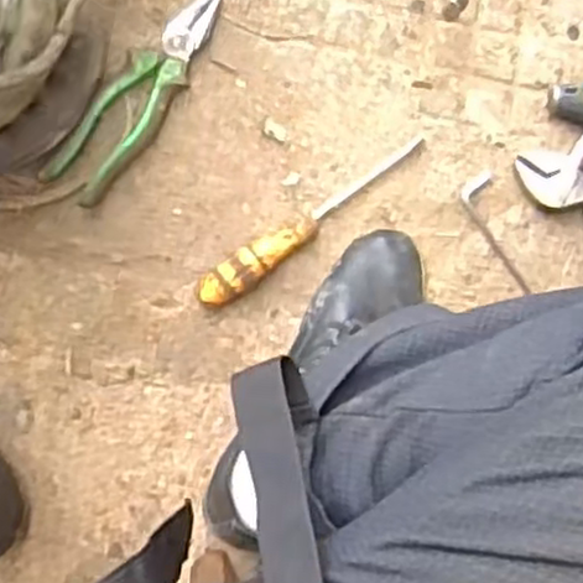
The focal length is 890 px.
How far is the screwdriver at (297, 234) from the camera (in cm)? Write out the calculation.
Edges: (199, 304), (422, 137)
True size across the line of sight ≈ 22.5 cm
Size in the image = √((422 − 199)² + (304 − 137)²) = 279 px
Distance from the camera = focal length × true size ÷ size in the image = 890 × 22.5 ÷ 279 = 71.8 cm
